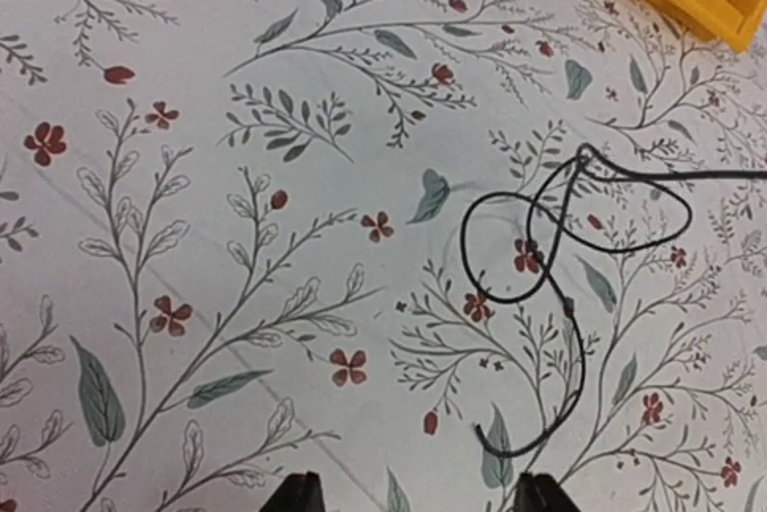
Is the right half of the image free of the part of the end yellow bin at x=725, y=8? no
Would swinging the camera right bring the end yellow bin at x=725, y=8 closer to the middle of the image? yes
